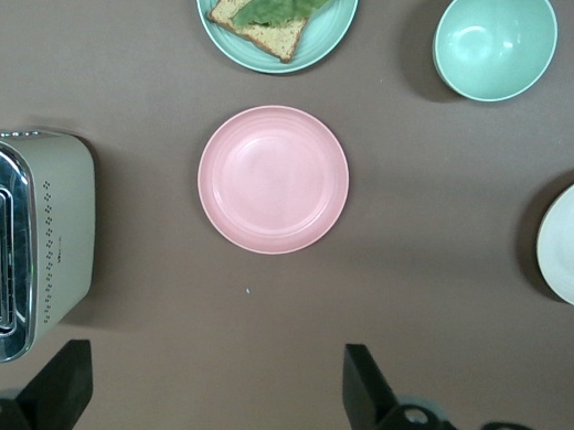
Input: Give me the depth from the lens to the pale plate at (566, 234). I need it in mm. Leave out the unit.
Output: 556
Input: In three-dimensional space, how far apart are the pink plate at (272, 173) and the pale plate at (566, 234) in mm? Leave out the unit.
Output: 395
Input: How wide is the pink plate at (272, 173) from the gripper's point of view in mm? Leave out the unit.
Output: 202
